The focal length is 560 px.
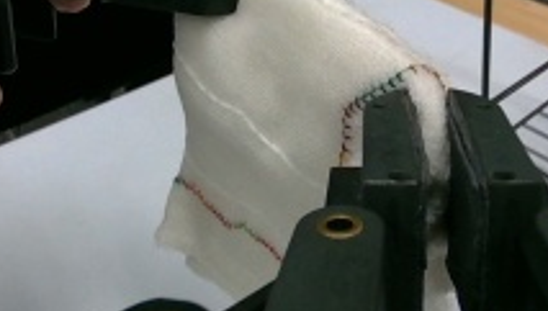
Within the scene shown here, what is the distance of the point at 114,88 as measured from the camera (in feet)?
5.464

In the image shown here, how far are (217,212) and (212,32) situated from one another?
0.058 meters

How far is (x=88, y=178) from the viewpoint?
1.427ft

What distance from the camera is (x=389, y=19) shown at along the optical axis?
0.538 m

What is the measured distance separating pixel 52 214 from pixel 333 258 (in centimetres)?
38.2

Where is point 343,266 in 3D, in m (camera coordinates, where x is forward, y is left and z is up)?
(0.061, -0.008, -0.012)

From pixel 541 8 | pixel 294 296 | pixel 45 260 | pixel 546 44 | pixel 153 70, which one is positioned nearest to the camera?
pixel 294 296

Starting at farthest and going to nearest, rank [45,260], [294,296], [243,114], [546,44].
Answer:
[546,44], [45,260], [243,114], [294,296]

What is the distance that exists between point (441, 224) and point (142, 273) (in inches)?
11.37

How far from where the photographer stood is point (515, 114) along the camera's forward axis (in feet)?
1.301

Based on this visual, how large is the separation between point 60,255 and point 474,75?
0.326 metres

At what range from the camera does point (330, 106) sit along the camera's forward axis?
137mm

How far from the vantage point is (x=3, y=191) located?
440 millimetres

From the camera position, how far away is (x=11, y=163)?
1.528ft

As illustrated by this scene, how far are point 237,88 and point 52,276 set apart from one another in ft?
0.812

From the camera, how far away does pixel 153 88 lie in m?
0.512

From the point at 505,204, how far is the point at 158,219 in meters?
0.336

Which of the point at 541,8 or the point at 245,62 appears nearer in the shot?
the point at 245,62

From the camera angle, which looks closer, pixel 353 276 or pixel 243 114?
pixel 353 276

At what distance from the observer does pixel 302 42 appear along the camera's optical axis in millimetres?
150

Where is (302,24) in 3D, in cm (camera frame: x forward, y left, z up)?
(15.2, -0.8, 3.6)

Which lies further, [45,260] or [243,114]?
[45,260]

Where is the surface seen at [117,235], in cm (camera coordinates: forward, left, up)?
(38.6, 9.7, -4.9)
